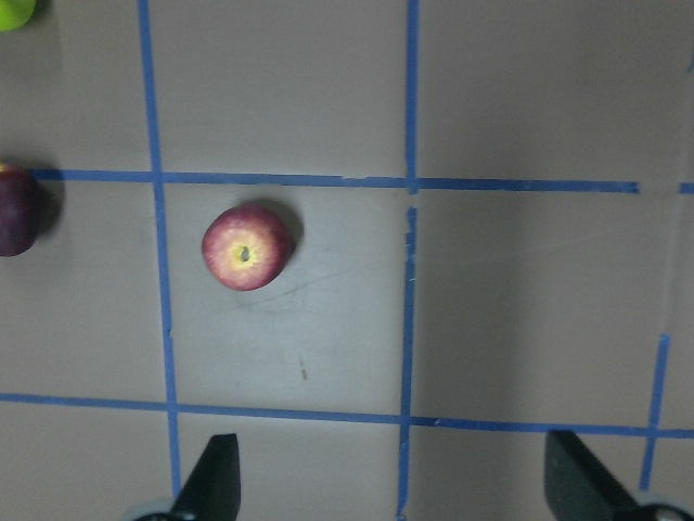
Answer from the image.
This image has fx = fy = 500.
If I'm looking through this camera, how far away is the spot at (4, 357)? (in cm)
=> 52.7
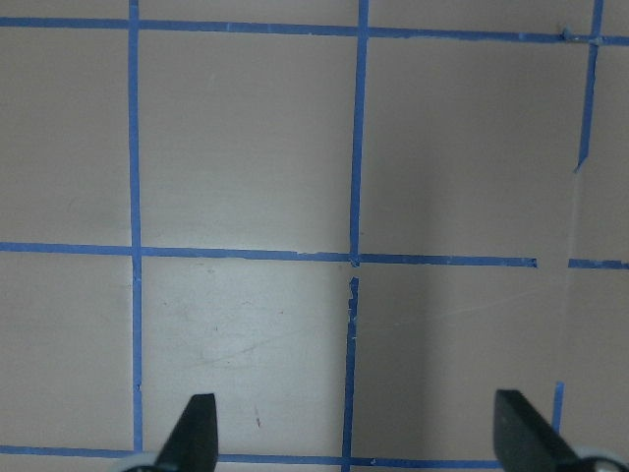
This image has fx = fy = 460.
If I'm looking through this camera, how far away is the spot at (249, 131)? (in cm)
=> 48.7
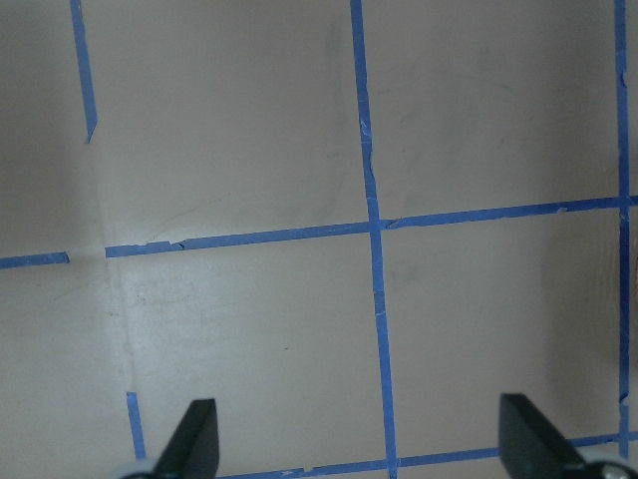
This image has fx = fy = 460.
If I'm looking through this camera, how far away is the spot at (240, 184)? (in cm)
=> 42.4
